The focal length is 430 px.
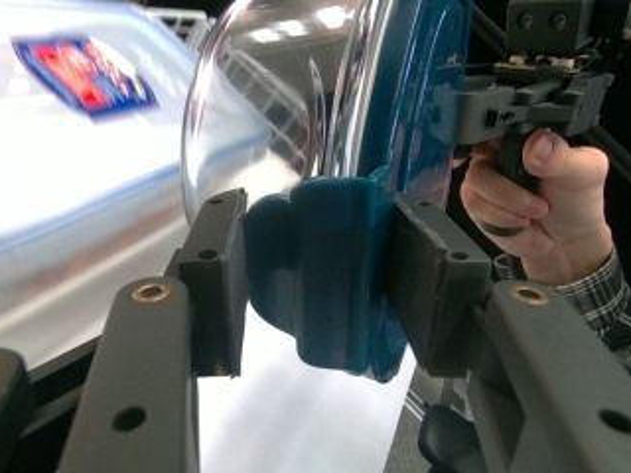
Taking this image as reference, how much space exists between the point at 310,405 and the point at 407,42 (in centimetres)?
46.0

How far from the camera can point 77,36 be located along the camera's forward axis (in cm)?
20.4

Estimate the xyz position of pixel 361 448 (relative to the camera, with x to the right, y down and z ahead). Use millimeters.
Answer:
(53, 248, 503)

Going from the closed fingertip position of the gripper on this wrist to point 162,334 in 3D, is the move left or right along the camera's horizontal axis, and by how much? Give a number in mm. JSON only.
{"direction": "left", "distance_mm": 21}

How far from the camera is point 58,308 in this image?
184 millimetres

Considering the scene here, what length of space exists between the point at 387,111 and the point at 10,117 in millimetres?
138

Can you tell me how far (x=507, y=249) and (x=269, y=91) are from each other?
24.5cm

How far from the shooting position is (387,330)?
12.2 cm

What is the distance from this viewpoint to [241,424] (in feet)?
1.399

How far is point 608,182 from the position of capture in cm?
114.4

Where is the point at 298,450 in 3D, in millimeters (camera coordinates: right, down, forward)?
(-18, 226, 450)

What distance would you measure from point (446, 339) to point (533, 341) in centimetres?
2.2

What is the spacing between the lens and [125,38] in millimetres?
231

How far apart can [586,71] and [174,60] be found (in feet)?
0.782

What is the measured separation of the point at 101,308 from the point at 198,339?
0.143 meters

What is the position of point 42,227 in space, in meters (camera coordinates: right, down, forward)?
(-0.089, -0.003, 0.133)

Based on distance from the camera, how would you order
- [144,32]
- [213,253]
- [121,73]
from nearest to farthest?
[213,253], [121,73], [144,32]

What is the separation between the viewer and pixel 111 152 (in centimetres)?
17.0

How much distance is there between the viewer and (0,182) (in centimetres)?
13.3

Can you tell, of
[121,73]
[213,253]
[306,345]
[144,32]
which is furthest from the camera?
[144,32]

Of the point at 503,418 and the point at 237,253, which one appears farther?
the point at 237,253

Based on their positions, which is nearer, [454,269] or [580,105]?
[454,269]

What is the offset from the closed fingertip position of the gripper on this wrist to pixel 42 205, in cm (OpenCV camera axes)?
(-8.9, -0.6, 2.9)

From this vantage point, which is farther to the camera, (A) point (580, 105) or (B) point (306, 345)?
(A) point (580, 105)

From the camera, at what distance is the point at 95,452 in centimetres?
4.4

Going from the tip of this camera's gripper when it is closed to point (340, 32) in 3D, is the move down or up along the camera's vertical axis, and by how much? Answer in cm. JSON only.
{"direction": "up", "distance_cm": 5.2}

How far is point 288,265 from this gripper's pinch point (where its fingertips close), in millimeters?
13
